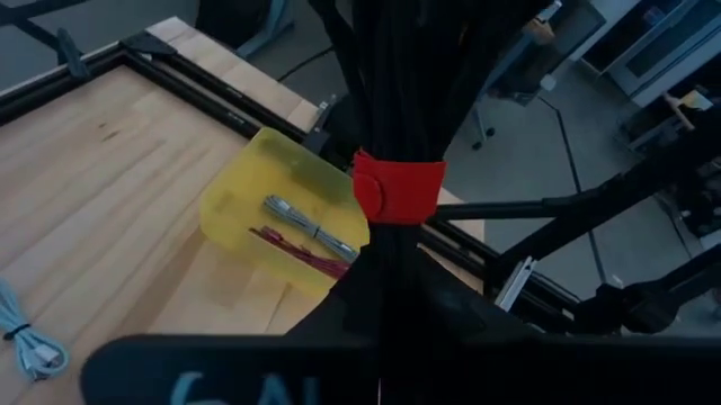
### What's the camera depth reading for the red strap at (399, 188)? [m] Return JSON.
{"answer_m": 0.09}

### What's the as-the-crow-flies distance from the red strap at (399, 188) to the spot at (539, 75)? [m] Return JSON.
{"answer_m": 2.90}

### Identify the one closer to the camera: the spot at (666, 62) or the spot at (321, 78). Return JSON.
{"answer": "spot at (321, 78)"}

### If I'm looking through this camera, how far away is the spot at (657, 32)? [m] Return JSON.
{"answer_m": 4.93}

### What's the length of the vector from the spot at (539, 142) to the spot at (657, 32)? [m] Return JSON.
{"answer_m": 3.10}

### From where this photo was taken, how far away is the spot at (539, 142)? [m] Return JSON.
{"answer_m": 3.68}

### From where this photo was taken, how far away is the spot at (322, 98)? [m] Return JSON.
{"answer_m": 2.30}

